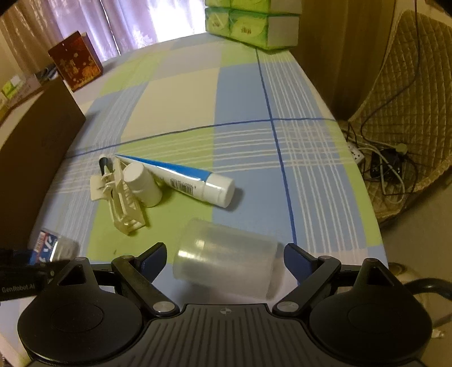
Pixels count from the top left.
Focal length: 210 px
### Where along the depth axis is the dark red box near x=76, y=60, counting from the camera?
36.6 cm.

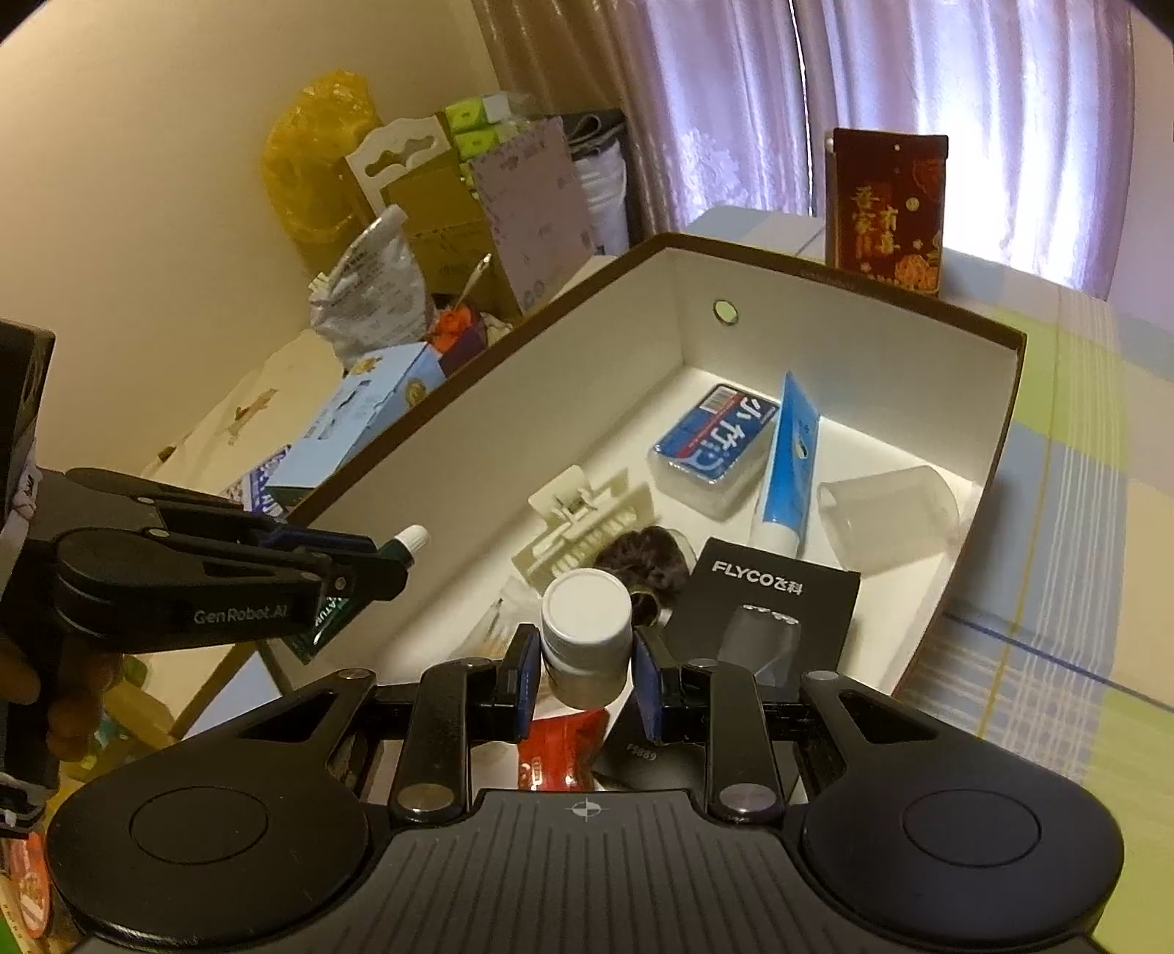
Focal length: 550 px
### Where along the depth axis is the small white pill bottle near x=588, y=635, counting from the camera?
11.6 cm.

